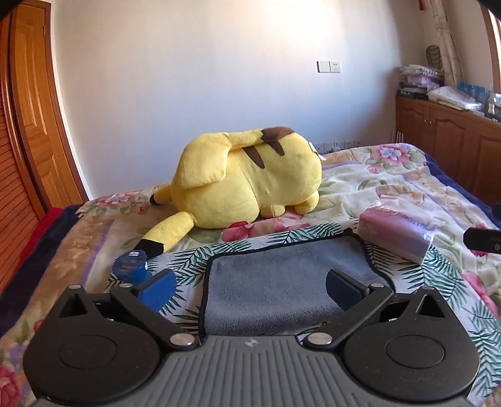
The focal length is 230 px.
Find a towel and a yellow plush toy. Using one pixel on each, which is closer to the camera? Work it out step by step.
Towel: at (282, 282), depth ≈ 37.3 cm
Yellow plush toy: at (250, 178), depth ≈ 55.4 cm
Depths: 37.3 < 55.4
Answer: towel
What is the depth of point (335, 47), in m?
1.221
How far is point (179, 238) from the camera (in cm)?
51.4
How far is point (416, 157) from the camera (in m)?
0.776
